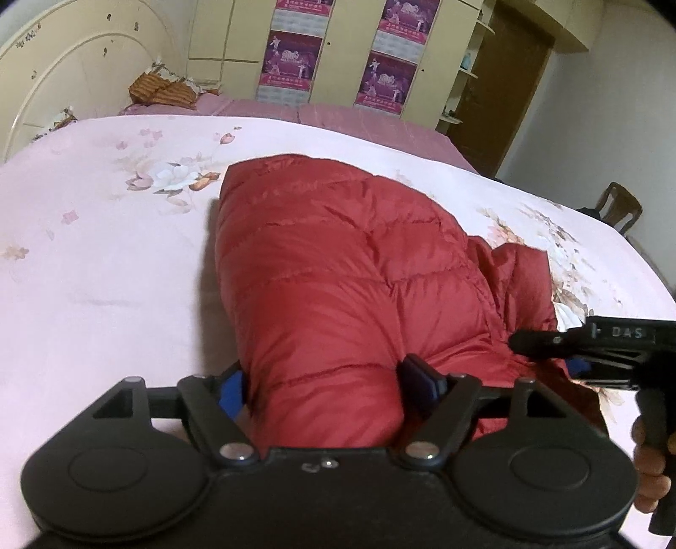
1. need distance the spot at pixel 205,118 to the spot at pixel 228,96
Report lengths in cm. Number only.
195.8
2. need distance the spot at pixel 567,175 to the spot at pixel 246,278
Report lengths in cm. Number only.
322.5
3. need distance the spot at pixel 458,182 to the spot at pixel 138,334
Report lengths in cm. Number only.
57.5
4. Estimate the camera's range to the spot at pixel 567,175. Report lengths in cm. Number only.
220.3
